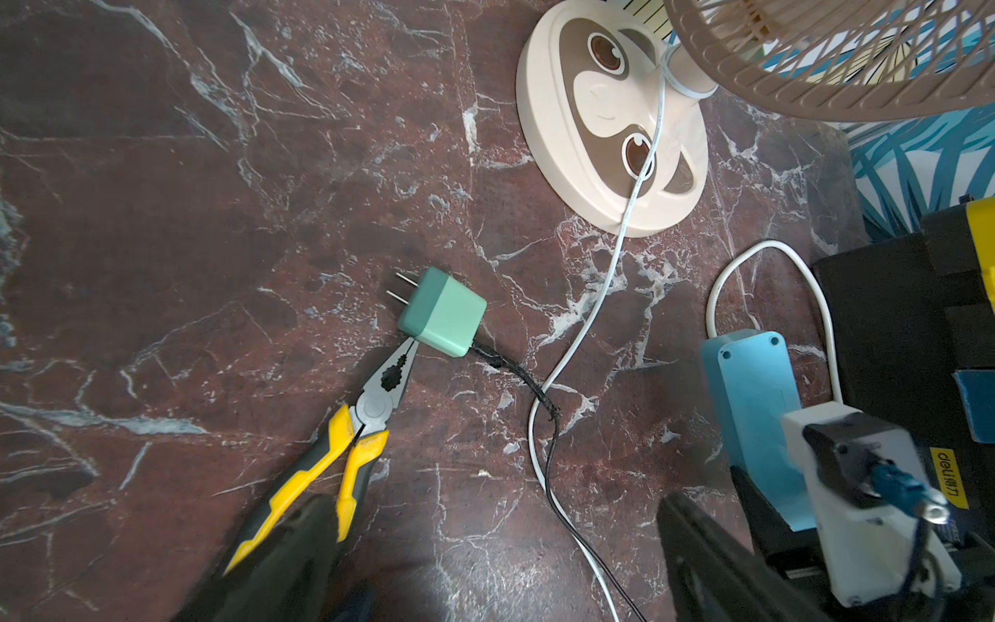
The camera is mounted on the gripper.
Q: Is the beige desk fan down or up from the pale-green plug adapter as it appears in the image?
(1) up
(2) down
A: (1) up
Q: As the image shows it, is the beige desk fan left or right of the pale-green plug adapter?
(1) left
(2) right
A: (2) right
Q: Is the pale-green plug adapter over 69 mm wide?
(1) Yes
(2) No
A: (2) No
